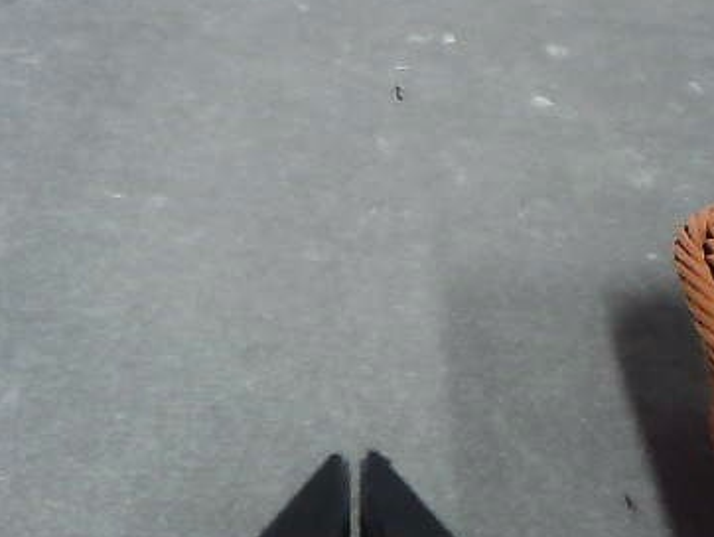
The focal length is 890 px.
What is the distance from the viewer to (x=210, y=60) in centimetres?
48.5

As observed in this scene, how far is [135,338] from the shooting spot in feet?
1.008

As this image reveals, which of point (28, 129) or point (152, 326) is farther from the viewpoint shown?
point (28, 129)

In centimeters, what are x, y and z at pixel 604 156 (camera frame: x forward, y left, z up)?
(44.8, -12.4, 5.6)

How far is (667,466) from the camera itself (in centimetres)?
28.9

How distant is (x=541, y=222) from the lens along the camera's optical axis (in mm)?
396

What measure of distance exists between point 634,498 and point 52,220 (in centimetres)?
23.7

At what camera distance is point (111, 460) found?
0.869 feet

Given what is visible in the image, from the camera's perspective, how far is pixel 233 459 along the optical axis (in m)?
0.271

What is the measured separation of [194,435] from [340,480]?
165mm

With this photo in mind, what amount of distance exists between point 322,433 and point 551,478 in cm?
7.3

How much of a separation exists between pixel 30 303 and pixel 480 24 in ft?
1.188

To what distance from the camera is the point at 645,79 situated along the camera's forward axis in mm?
530

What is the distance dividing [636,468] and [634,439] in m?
0.013

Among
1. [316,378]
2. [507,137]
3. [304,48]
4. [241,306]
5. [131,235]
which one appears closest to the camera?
[316,378]

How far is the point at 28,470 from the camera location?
0.849 ft

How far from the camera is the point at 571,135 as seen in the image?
1.524 feet

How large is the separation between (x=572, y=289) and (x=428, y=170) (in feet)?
0.319

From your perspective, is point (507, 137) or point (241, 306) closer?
point (241, 306)

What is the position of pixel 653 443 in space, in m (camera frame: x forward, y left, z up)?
(0.296, -0.098, -0.058)

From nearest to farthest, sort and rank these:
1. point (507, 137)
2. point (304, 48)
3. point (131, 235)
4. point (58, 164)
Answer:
point (131, 235), point (58, 164), point (507, 137), point (304, 48)

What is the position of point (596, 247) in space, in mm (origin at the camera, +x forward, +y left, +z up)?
(385, -103, 9)

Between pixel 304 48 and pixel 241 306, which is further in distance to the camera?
pixel 304 48
